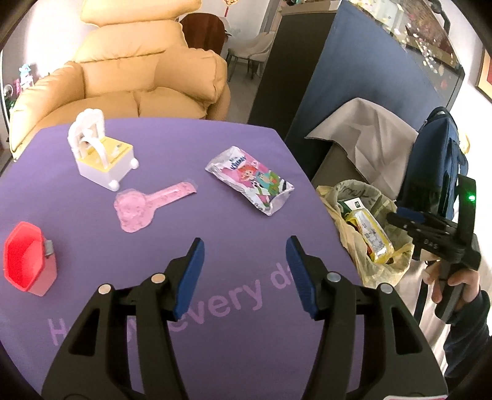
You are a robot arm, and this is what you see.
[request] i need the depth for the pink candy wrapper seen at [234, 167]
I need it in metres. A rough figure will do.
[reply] about 0.24 m
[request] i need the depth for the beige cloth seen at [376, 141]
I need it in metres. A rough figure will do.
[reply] about 0.37 m
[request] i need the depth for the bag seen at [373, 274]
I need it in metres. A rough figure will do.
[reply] about 0.21 m
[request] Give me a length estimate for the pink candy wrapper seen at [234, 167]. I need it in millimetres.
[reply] about 109 mm
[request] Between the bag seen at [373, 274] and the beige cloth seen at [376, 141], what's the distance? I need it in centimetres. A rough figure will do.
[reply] about 33 cm
